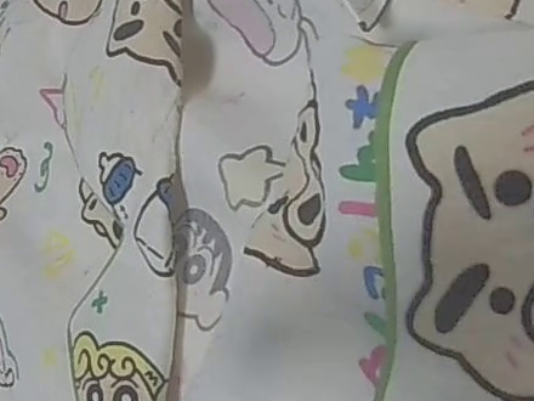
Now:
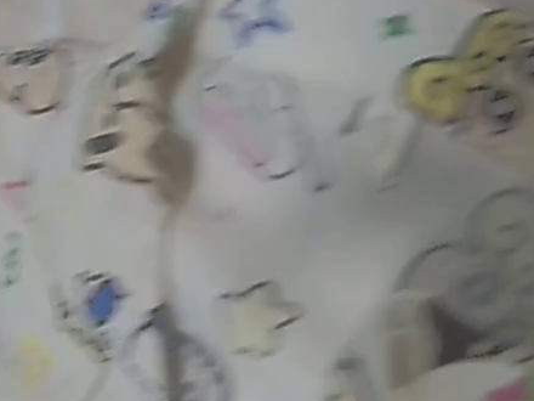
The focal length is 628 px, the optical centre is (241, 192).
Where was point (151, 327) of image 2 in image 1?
[159, 197]
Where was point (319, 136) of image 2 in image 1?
[314, 12]
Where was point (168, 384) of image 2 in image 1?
[172, 254]
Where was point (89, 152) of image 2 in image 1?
[115, 39]
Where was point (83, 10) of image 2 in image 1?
out of view
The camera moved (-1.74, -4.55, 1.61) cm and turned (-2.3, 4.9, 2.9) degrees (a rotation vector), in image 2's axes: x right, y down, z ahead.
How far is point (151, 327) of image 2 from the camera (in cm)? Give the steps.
Same point in image 1: (159, 197)
Lens distortion: small
Corrected for the turn = (159, 197) rotated by (2.3, -4.9, -2.9) degrees = (103, 177)
Parallax in y = 177 - 327 = -150 px
Pixels from centre = 177 - 192 = -15 px
Depth = (focal length × move down - pixels from centre × move ahead) / parallax = (628 × (-4.55) - (-15) × 1.61) / (-150) = (-2857.4 - (-24.15)) / (-150) = -2833.25 / (-150) = 18.9 cm
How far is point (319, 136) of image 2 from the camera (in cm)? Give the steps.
Same point in image 1: (314, 12)
Lens distortion: small
Corrected for the turn = (314, 12) rotated by (2.3, -4.9, -2.9) degrees = (251, -17)
Parallax in y = -17 - 136 = -153 px
Pixels from centre = -17 - 192 = -209 px
Depth = (focal length × move down - pixels from centre × move ahead) / parallax = (628 × (-4.55) - (-209) × 1.61) / (-153) = (-2857.4 - (-336.49)) / (-153) = -2520.91 / (-153) = 16.5 cm
